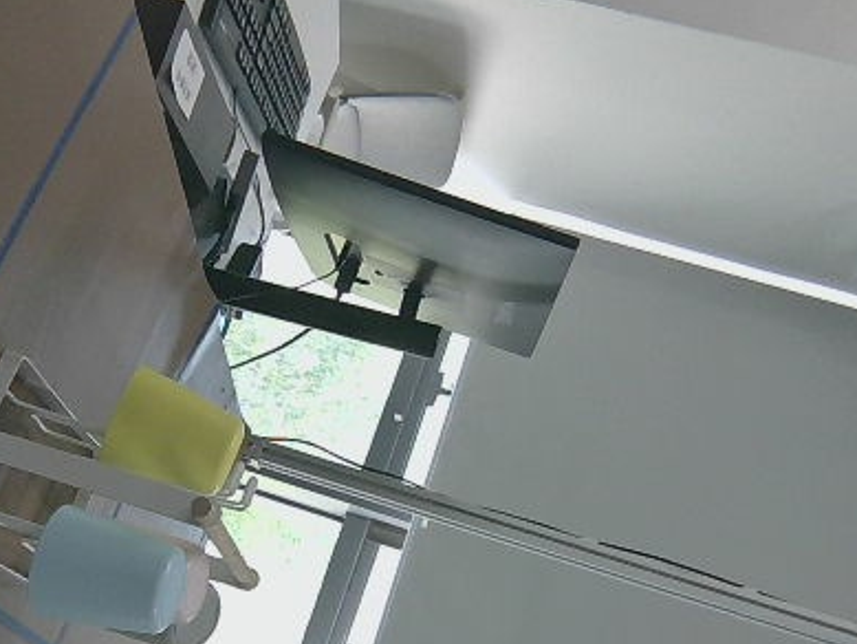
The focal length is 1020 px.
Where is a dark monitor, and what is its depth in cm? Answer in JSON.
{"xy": [465, 267], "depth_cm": 108.8}
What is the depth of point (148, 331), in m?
0.942
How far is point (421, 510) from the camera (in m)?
1.385
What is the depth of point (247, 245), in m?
1.463
